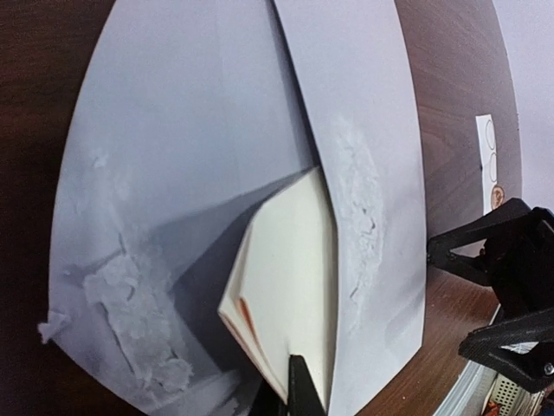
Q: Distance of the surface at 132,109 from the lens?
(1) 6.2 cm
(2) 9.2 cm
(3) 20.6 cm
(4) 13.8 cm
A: (1)
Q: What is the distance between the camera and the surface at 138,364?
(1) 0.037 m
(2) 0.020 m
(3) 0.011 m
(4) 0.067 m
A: (4)
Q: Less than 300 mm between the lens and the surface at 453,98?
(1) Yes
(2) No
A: (1)
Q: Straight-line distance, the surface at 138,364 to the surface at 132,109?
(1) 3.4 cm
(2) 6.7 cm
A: (2)
